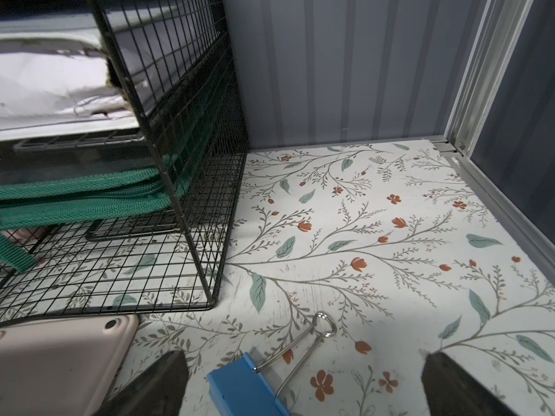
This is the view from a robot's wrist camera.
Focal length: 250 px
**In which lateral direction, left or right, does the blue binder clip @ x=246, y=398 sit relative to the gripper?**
left

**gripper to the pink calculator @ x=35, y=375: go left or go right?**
left

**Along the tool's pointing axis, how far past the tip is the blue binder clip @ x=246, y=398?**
3 cm

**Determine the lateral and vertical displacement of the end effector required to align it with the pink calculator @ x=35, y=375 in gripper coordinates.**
left by 19 cm; down by 8 cm

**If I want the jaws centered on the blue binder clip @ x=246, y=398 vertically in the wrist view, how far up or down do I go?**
down by 8 cm

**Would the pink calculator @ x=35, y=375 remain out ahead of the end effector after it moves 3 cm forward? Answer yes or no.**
yes

